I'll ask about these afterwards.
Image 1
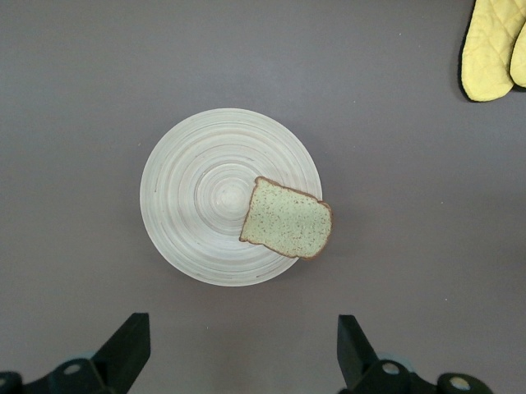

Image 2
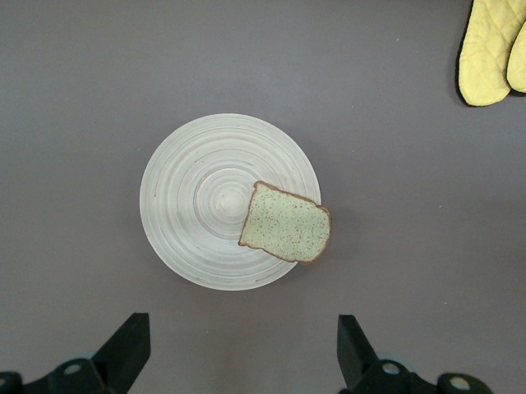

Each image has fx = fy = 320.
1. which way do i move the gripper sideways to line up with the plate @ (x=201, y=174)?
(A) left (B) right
A
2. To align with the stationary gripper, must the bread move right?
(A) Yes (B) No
B
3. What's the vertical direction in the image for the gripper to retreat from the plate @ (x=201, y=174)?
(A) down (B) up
A
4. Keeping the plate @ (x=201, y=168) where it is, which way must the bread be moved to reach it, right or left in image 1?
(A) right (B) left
B
